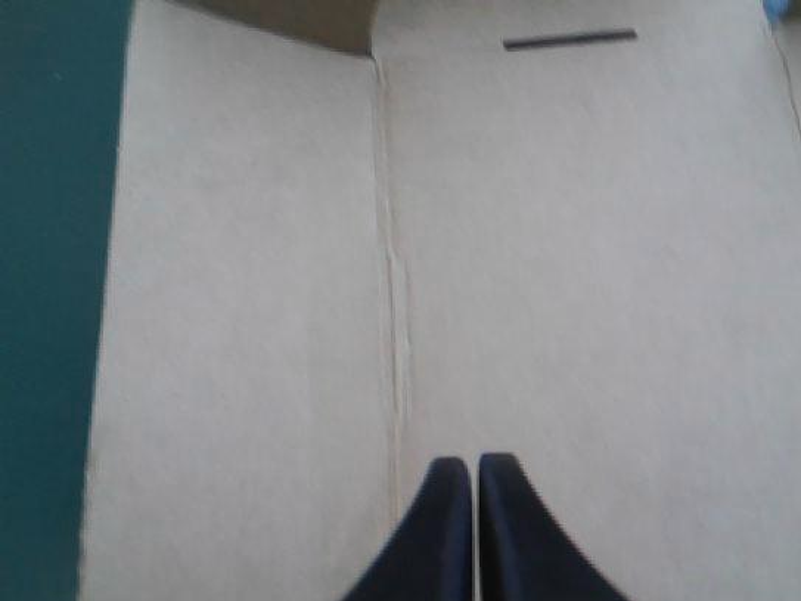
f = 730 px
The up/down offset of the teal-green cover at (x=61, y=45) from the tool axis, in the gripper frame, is 6.9 cm up.
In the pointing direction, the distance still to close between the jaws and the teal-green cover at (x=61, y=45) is 24.7 cm.
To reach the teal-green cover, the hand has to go left.
